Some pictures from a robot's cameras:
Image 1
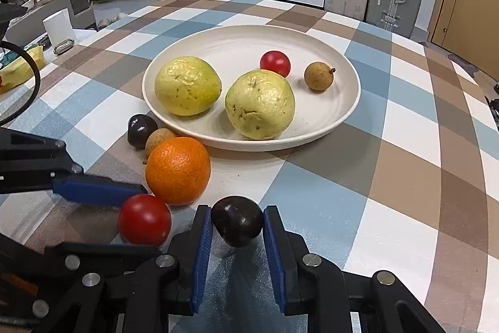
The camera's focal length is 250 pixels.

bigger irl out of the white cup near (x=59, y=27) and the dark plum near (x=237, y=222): the white cup
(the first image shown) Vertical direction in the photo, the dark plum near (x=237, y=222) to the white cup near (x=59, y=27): up.
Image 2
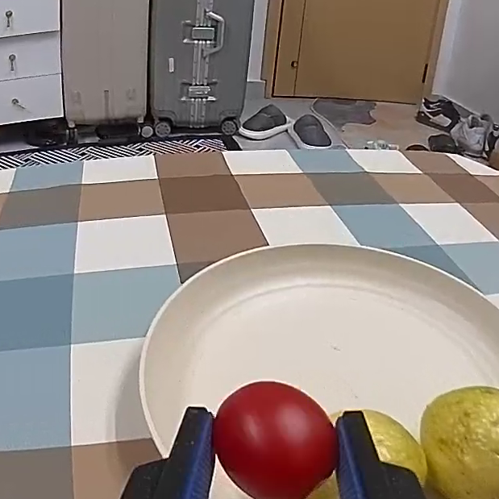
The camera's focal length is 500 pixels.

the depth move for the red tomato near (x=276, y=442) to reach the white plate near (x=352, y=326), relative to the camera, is farther
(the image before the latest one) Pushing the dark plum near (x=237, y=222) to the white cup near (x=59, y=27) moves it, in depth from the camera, farther
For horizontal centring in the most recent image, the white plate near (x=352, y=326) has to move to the left.
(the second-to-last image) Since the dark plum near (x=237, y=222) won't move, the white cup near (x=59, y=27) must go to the right in the image to meet it.
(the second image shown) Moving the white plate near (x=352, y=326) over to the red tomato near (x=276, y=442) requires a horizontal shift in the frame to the left.
